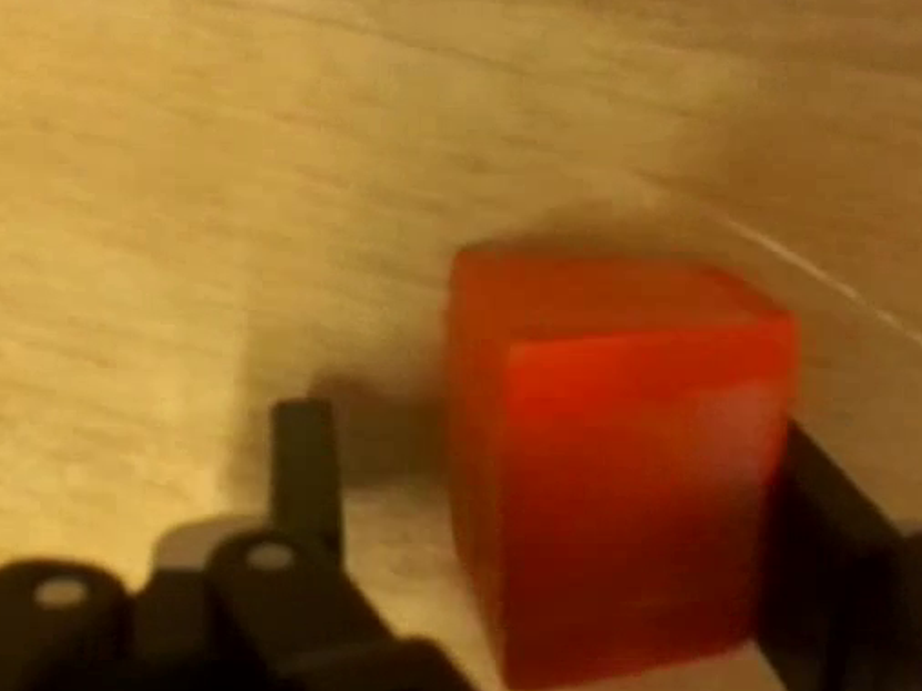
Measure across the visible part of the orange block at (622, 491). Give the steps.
Actual size ≈ 4.8 cm
Endpoints: (622, 257), (622, 673)
Size in pixels = 673 − 257 = 416 px
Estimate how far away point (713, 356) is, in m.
0.137
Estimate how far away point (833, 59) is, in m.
0.150
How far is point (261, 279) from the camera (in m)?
0.174
